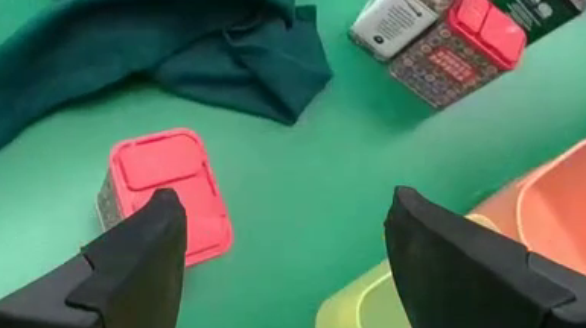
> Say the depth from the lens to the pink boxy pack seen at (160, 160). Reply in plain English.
Looking through the camera, the pink boxy pack seen at (160, 160) is about 0.243 metres away.
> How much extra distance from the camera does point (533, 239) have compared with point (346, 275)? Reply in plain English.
The depth gap between point (346, 275) and the farther point (533, 239) is 0.083 metres.
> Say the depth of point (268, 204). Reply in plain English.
Along the camera's viewing axis, point (268, 204) is 0.353 metres out.
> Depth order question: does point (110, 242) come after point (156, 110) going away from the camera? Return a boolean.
False
